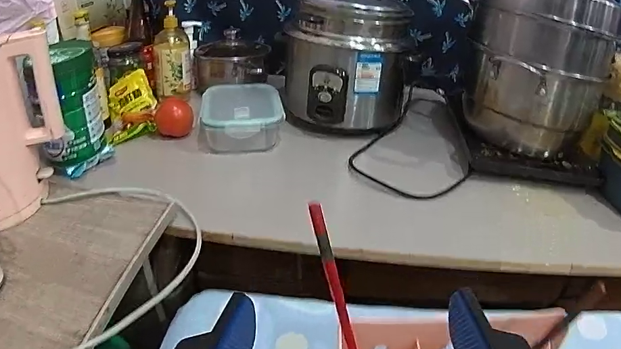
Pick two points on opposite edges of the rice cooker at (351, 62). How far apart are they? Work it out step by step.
True size ~ 23.1 cm
Endpoints: (286, 57), (408, 67)
Apparent size = sqrt((408 - 286)**2 + (67 - 57)**2) = 122 px
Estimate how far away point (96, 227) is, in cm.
46.2
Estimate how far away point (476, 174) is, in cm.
73.0
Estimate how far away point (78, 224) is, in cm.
46.3
